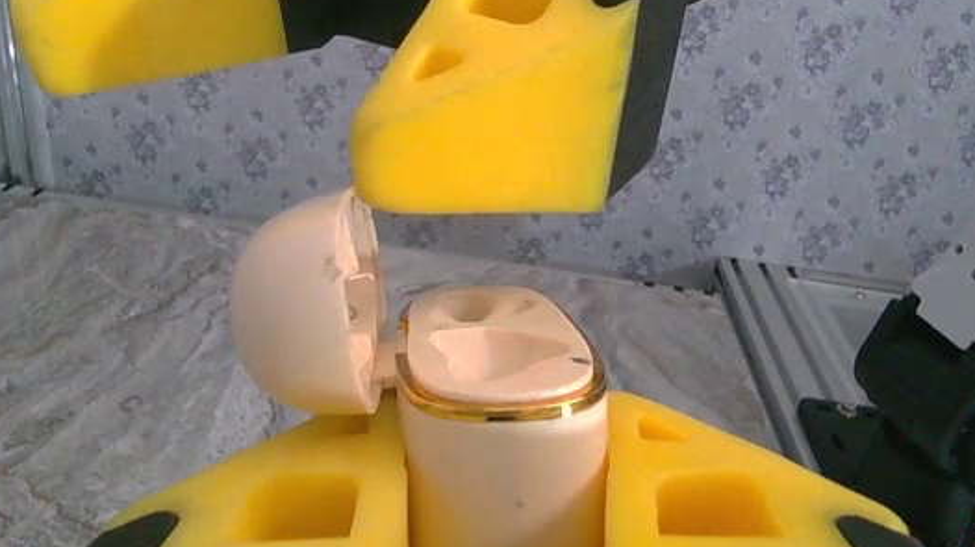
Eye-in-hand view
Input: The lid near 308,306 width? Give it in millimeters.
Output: approximately 15 mm
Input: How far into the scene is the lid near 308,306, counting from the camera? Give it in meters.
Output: approximately 0.070 m
